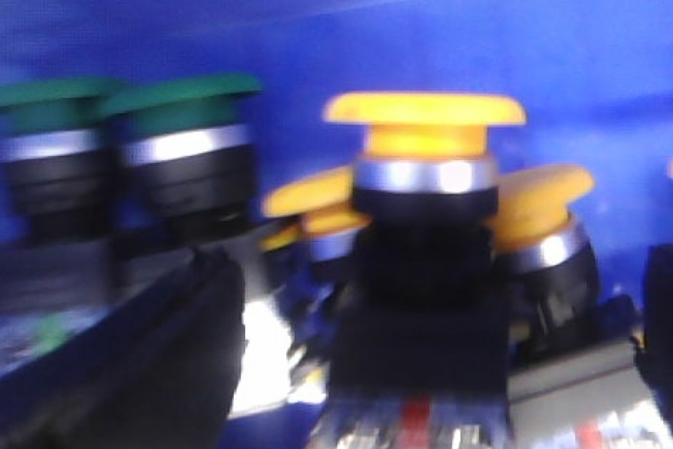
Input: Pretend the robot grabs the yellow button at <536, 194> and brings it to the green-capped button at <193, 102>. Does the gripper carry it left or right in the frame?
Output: left
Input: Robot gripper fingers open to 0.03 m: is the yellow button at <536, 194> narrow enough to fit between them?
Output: yes
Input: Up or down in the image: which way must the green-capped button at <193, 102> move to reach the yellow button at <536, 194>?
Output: down
